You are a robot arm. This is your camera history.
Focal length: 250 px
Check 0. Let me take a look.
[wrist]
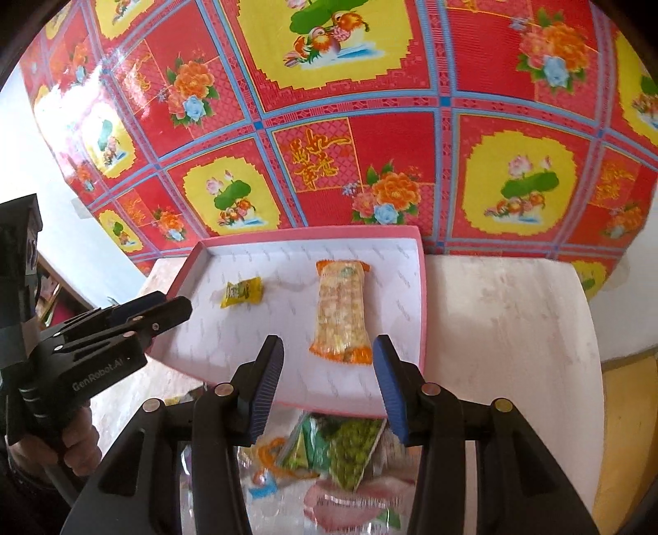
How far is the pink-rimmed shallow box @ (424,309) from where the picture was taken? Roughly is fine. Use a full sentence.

The image puts the pink-rimmed shallow box @ (424,309) at a depth of 184mm.

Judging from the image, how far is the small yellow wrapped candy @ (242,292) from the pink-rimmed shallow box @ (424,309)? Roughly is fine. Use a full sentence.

Going straight from the small yellow wrapped candy @ (242,292) to the pink-rimmed shallow box @ (424,309) covers 177mm.

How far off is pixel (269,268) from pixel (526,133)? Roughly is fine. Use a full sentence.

The direct distance between pixel (526,133) and pixel (269,268) works out to 289mm.

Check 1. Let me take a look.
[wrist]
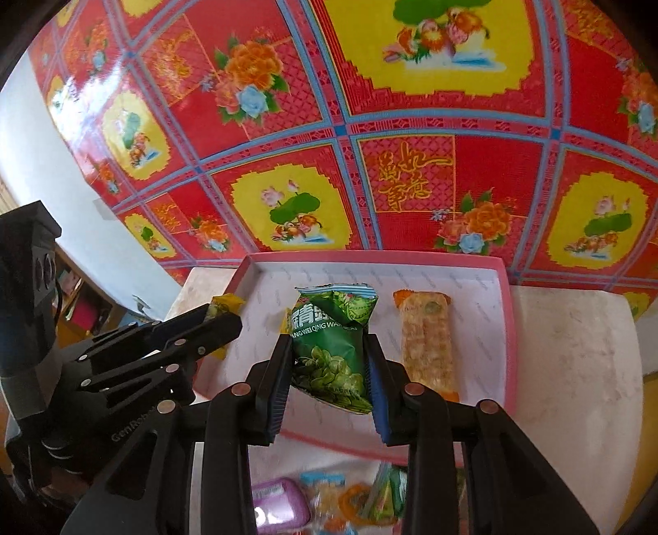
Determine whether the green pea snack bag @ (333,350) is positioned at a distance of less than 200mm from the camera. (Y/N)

Y

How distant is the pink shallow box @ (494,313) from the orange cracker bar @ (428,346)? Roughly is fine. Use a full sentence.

The orange cracker bar @ (428,346) and the pink shallow box @ (494,313) sit about 77mm from each other.

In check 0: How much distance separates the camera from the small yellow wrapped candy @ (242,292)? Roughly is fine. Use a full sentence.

Along the camera's viewing axis, the small yellow wrapped candy @ (242,292) is 251mm out.

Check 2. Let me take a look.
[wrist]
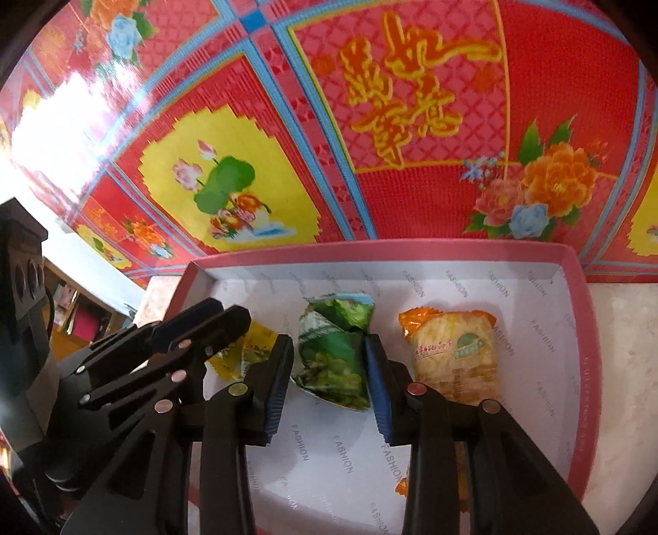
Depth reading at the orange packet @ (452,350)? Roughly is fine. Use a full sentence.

In camera coordinates, the orange packet @ (452,350) has a depth of 100mm.

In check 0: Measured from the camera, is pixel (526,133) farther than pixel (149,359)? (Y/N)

N

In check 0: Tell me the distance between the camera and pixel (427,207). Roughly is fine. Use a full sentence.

The range from the camera to pixel (427,207) is 213mm.

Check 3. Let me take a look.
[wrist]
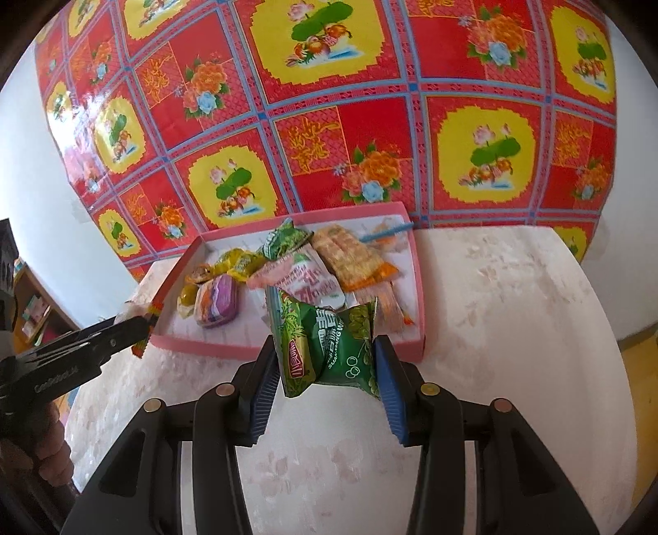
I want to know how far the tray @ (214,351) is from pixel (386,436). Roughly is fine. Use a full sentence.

The direct distance between the tray @ (214,351) and pixel (386,436) works out to 151mm.

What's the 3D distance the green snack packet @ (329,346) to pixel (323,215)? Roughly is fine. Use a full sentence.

The real-world distance between the green snack packet @ (329,346) and pixel (323,215) is approximately 204mm.

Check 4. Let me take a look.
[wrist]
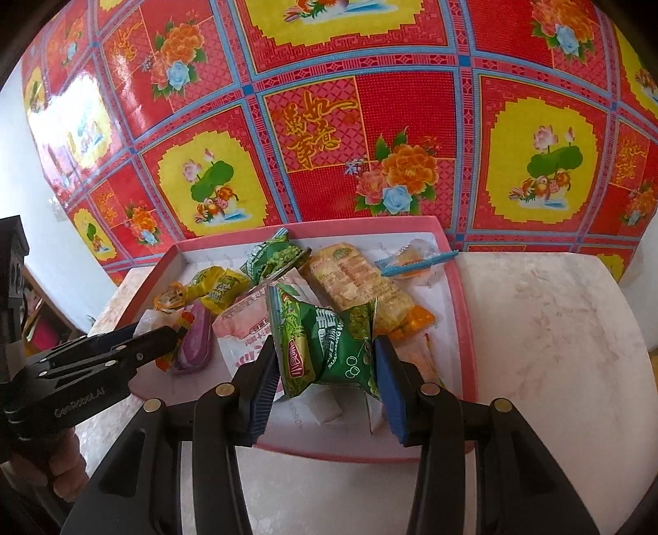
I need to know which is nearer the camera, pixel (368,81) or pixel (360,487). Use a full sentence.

Of the two, pixel (368,81) and pixel (360,487), the one nearest the camera is pixel (360,487).

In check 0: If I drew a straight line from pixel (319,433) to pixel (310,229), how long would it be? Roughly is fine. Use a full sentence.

Pixel (310,229) lies at a distance from pixel (319,433) of about 197mm.

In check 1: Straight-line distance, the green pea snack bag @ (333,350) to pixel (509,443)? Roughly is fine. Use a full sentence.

Measured in 3D, the distance from the green pea snack bag @ (333,350) to pixel (509,443) is 78mm.

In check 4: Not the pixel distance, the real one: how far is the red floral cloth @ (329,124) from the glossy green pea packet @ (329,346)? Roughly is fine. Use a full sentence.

The real-world distance between the red floral cloth @ (329,124) and the glossy green pea packet @ (329,346) is approximately 143mm.

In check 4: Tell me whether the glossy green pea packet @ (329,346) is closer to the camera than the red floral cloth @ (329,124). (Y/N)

Y

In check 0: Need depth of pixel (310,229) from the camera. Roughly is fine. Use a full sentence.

The z-distance from the camera to pixel (310,229) is 265mm.

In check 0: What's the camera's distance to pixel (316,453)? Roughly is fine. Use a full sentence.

The camera sees pixel (316,453) at a depth of 131mm.

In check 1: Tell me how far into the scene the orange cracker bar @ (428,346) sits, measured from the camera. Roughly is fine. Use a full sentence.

Relative to the camera, the orange cracker bar @ (428,346) sits at a depth of 176mm.

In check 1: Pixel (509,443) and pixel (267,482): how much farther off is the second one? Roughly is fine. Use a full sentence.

Pixel (267,482) is more remote from the camera than pixel (509,443) by 97mm.

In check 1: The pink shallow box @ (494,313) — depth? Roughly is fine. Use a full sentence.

The range from the camera to the pink shallow box @ (494,313) is 191mm.

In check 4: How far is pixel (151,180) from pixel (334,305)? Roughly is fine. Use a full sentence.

As the crow flies, pixel (151,180) to pixel (334,305) is 226mm.

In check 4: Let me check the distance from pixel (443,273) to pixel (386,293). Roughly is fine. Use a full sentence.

A string stretched from pixel (443,273) to pixel (386,293) would measure 53mm.

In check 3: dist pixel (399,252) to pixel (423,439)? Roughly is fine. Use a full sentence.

The vector from pixel (399,252) to pixel (423,439) has a length of 201mm.

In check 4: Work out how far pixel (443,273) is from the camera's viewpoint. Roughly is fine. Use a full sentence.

Relative to the camera, pixel (443,273) sits at a depth of 175mm.

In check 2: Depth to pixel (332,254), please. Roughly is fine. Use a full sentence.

The distance between the camera and pixel (332,254) comes out to 153mm.

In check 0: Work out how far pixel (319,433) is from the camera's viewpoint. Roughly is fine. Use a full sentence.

Pixel (319,433) has a depth from the camera of 135mm.

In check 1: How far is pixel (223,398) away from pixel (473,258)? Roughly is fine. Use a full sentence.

The actual distance between pixel (223,398) and pixel (473,258) is close to 217mm.

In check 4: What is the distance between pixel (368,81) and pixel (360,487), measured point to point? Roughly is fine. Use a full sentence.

A straight line from pixel (368,81) to pixel (360,487) would be 234mm long.

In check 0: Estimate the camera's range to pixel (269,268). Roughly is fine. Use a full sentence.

As far as I can tell, pixel (269,268) is 287mm from the camera.

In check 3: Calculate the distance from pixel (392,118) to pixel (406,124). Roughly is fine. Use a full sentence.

Measured point to point, pixel (392,118) and pixel (406,124) are 15mm apart.

